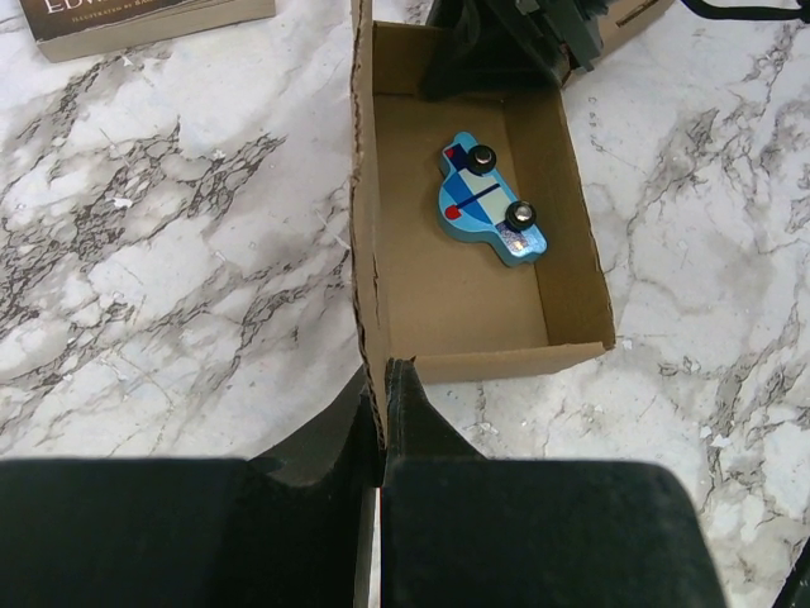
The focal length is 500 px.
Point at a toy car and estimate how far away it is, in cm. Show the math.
Pixel: (479, 208)
Endpoints: (442, 154), (519, 262)
Apparent span = √((519 - 442)² + (262 - 154)²) = 133 px
Real span ≈ 7.3 cm
Distance from the camera = focal length · real span / apparent span = 500 · 7.3 / 133 = 27.4 cm
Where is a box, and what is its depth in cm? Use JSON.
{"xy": [439, 303], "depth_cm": 26.7}
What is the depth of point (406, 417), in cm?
9.7
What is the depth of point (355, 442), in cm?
8.6
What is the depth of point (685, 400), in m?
0.29
